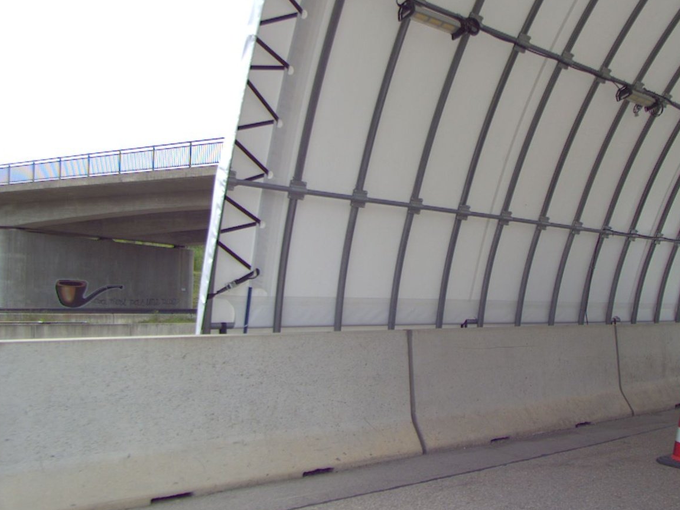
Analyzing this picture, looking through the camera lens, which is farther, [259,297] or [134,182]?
[134,182]

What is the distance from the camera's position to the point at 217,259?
17.3ft

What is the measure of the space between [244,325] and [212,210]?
1140 mm

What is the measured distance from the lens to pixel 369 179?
587 cm

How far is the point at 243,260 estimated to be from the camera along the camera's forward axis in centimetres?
534

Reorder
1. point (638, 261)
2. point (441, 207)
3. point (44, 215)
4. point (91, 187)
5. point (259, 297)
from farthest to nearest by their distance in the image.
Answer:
point (44, 215) > point (91, 187) > point (638, 261) > point (441, 207) > point (259, 297)

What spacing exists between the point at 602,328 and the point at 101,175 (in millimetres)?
28839

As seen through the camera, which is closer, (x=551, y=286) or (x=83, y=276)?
(x=551, y=286)

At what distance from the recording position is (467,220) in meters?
6.81

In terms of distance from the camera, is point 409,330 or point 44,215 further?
point 44,215

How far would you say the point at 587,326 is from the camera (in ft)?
23.6

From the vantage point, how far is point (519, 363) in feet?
21.2

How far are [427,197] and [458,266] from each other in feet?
3.35

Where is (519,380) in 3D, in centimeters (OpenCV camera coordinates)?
(202, 136, 637)

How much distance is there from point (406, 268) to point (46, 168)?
107 ft

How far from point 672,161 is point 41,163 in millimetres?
34077

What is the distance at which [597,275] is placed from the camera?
8443mm

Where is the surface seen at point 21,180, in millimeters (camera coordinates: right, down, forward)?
(-18639, -4143, 35483)

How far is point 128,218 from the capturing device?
134 feet

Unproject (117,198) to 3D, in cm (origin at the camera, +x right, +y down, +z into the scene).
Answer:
(-1248, -301, 3366)

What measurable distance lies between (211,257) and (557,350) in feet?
13.9

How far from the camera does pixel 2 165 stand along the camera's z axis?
1443 inches

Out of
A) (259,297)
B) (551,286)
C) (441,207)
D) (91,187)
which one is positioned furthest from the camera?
(91,187)
